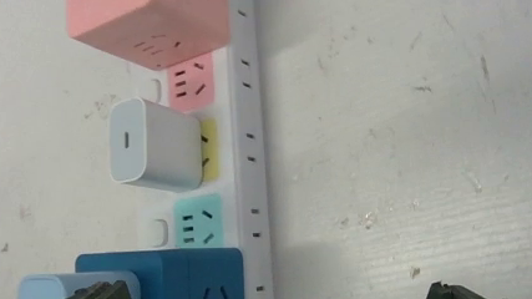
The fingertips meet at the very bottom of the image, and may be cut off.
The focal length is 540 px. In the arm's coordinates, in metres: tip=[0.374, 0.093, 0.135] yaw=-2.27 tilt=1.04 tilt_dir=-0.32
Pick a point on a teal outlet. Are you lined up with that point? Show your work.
Teal outlet: at (199, 217)
Going straight down, the gripper lands at: (426, 275)
Gap right in the image ≈ -0.117 m
Gap up in the image ≈ 0.031 m
Image right, in the arm's axes = (cos(yaw), sin(yaw)) = (cos(-2.27), sin(-2.27)) = (-0.644, -0.765)
Image up, in the arm's axes = (-sin(yaw), cos(yaw)) = (0.765, -0.644)
Move = gap right × image right + gap up × image up = -0.117 × (-0.644, -0.765) + 0.031 × (0.765, -0.644) = (0.099, 0.070) m
Target = tip + move = (0.374, 0.093) + (0.099, 0.070) = (0.473, 0.163) m
Length of the move = √(0.099² + 0.070²) = 0.121 m
Lined up (within 0.02 m)? 0.121 ≥ 0.02, so no
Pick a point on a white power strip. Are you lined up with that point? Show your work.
White power strip: at (241, 183)
Going straight down, the gripper lands at: (426, 275)
Gap right in the image ≈ -0.092 m
Gap up in the image ≈ 0.048 m
Image right, in the arm's axes = (cos(yaw), sin(yaw)) = (cos(-2.27), sin(-2.27)) = (-0.644, -0.765)
Image up, in the arm's axes = (-sin(yaw), cos(yaw)) = (0.765, -0.644)
Move = gap right × image right + gap up × image up = -0.092 × (-0.644, -0.765) + 0.048 × (0.765, -0.644) = (0.096, 0.039) m
Target = tip + move = (0.374, 0.093) + (0.096, 0.039) = (0.470, 0.132) m
Length of the move = √(0.096² + 0.039²) = 0.104 m
Lined up (within 0.02 m)? 0.104 ≥ 0.02, so no
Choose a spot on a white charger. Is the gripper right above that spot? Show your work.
White charger: at (156, 136)
Going straight down, the gripper lands at: (426, 275)
Gap right in the image ≈ -0.115 m
Gap up in the image ≈ 0.070 m
Image right, in the arm's axes = (cos(yaw), sin(yaw)) = (cos(-2.27), sin(-2.27)) = (-0.644, -0.765)
Image up, in the arm's axes = (-sin(yaw), cos(yaw)) = (0.765, -0.644)
Move = gap right × image right + gap up × image up = -0.115 × (-0.644, -0.765) + 0.070 × (0.765, -0.644) = (0.128, 0.043) m
Target = tip + move = (0.374, 0.093) + (0.128, 0.043) = (0.502, 0.136) m
Length of the move = √(0.128² + 0.043²) = 0.135 m
Lined up (within 0.02 m)? 0.135 ≥ 0.02, so no
